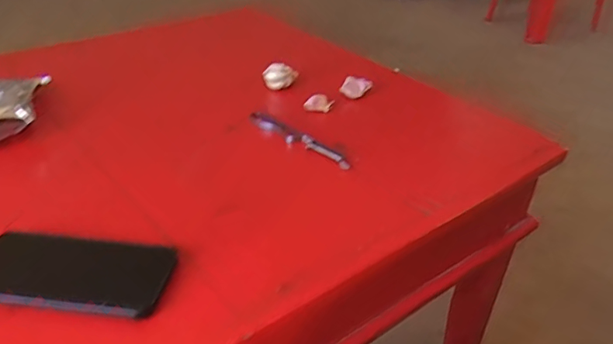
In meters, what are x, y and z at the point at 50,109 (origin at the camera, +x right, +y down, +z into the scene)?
(-0.336, -0.082, 0.662)

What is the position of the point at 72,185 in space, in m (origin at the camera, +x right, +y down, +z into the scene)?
(-0.248, 0.014, 0.535)

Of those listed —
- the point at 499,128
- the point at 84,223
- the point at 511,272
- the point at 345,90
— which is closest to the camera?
the point at 84,223

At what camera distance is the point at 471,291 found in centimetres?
73.6

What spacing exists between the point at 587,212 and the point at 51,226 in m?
1.332

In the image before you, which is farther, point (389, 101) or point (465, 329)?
point (465, 329)

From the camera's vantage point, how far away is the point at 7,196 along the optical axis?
53.0 centimetres

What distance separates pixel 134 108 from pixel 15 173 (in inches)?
6.68

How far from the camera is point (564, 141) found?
5.016 feet

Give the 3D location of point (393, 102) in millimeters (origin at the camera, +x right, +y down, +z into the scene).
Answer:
(117, -94, 682)

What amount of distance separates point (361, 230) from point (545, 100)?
4.663 ft

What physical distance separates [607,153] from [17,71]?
1475 mm

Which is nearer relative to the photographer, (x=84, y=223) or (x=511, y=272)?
(x=84, y=223)

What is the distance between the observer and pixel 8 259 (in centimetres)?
41.9

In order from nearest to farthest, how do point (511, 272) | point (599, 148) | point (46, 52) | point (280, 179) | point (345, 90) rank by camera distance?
point (280, 179) < point (345, 90) < point (46, 52) < point (511, 272) < point (599, 148)

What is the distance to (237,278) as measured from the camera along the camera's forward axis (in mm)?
434

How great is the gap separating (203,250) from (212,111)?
0.869 feet

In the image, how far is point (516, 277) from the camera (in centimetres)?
116.7

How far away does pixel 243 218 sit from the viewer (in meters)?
0.504

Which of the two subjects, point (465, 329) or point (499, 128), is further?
point (465, 329)

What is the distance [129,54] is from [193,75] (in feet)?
0.461

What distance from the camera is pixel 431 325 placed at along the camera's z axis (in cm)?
95.6

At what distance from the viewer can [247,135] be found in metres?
0.632
